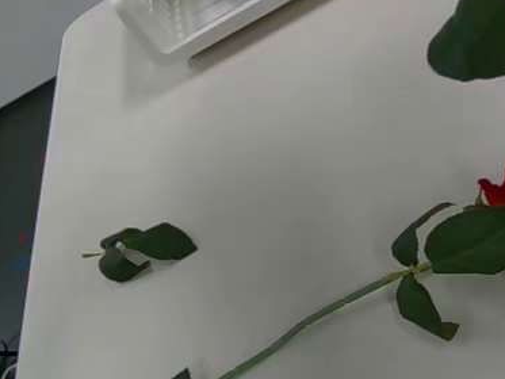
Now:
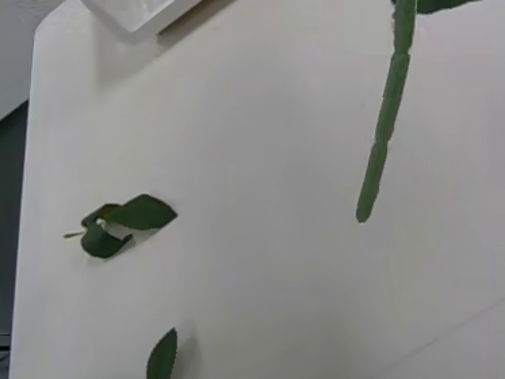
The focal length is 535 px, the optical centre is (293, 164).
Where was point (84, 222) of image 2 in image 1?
[103, 243]
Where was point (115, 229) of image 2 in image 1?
[133, 254]
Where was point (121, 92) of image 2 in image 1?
[148, 111]
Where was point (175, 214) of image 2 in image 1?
[195, 247]
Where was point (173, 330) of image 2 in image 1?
[187, 371]
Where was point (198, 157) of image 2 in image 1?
[222, 192]
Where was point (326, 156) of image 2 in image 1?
[352, 212]
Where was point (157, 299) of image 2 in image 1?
[171, 334]
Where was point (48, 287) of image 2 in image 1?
[61, 303]
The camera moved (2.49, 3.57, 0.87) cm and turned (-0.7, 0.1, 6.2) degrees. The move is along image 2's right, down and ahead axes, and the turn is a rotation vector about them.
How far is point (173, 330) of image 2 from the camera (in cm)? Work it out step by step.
Same point in image 1: (187, 371)
Lens distortion: small
With the camera's turn undone = (187, 371) rotated by (0.7, -0.1, -6.2) degrees = (209, 374)
Shift in y = 374 - 330 = 44 px
Pixels from centre = 374 - 164 = 210 px
Depth = (focal length * move down - pixels from centre * move ahead) / shift = (535 * 3.57 - 210 * 0.87) / 44 = (1909.95 - 182.7) / 44 = 1727.25 / 44 = 39.3 cm
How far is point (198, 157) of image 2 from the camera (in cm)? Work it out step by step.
Same point in image 1: (222, 192)
Lens distortion: small
With the camera's turn undone = (222, 192) rotated by (0.7, -0.1, -6.2) degrees = (224, 193)
Shift in y = 193 - 157 = 36 px
Pixels from centre = 193 - 164 = 29 px
Depth = (focal length * move down - pixels from centre * move ahead) / shift = (535 * 3.57 - 29 * 0.87) / 36 = (1909.95 - 25.23) / 36 = 1884.72 / 36 = 52.4 cm
